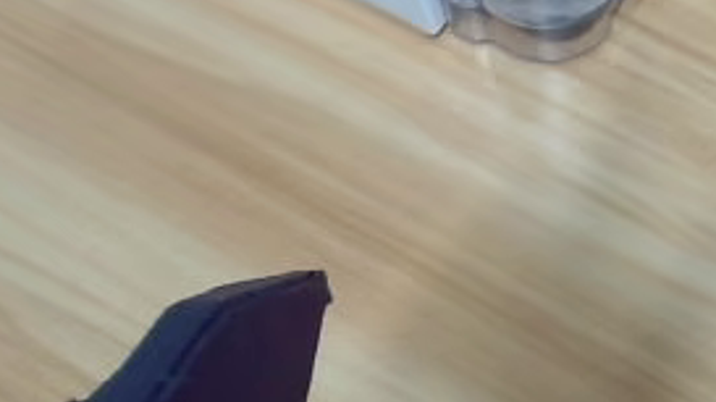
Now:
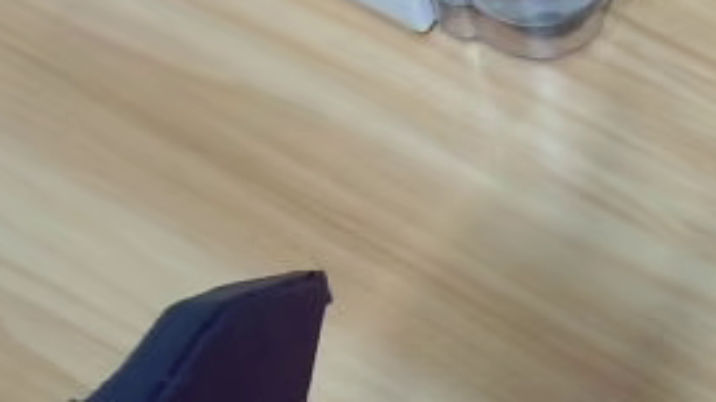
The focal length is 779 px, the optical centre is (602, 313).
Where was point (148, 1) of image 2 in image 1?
[162, 2]
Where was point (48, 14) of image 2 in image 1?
[63, 15]
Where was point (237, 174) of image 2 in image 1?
[249, 174]
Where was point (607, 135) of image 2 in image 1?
[615, 136]
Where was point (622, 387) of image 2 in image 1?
[629, 387]
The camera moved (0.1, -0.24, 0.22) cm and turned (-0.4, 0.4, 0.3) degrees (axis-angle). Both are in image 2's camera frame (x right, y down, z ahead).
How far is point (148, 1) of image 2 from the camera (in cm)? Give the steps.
In image 1: (162, 2)
Lens distortion: small
Without the rotation = (162, 2) rotated by (0.4, -0.4, -0.3) degrees = (152, -3)
Disparity in x = 152 - 148 = 4 px, too small to triangulate
Depth by eye ≈ 35.5 cm
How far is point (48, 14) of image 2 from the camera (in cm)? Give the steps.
In image 1: (63, 15)
Lens distortion: small
Without the rotation = (63, 15) rotated by (0.4, -0.4, -0.3) degrees = (52, 10)
Disparity in x = 52 - 48 = 4 px, too small to triangulate
Depth by eye ≈ 35.3 cm
